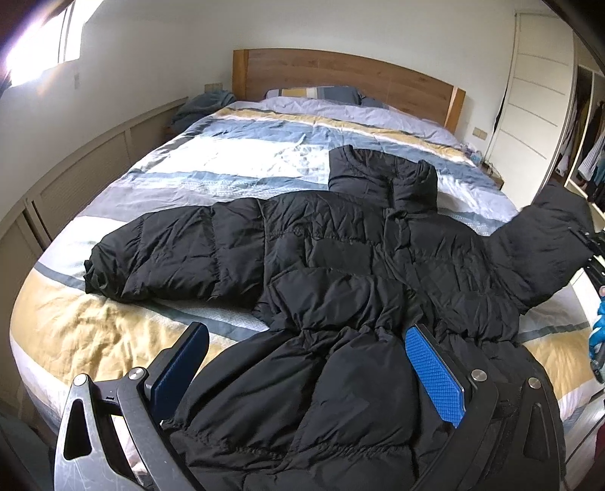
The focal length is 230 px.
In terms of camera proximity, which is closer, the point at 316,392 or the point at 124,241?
the point at 316,392

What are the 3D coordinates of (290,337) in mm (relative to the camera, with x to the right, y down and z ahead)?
(-18, 92, 259)

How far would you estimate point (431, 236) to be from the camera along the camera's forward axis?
1.390ft

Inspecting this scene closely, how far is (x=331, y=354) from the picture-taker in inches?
9.72

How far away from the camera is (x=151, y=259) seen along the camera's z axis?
0.308 metres

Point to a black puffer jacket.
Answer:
[340, 264]

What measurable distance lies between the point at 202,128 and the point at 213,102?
2.127 feet

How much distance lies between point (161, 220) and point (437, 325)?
0.483 m

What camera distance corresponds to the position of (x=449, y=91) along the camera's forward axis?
49.34 inches

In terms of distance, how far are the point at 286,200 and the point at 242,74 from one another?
1.635 m

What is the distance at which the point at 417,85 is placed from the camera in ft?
4.221

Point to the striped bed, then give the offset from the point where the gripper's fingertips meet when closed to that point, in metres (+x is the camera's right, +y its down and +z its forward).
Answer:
[227, 159], offset (-0.256, -0.355, 0.547)

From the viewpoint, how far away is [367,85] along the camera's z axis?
1361mm

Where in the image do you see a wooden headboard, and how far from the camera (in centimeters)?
(340, 76), 132.9 centimeters

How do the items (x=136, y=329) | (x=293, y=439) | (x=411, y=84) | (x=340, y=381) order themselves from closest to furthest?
(x=293, y=439) < (x=340, y=381) < (x=136, y=329) < (x=411, y=84)

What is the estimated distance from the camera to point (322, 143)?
0.853m

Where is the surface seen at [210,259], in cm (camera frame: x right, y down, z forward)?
(-14.3, 0.3, 32.6)

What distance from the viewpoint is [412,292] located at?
32.8 centimetres

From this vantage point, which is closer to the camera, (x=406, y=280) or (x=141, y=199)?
(x=406, y=280)

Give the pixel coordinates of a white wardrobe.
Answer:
[537, 94]

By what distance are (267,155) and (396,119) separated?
1.066 metres
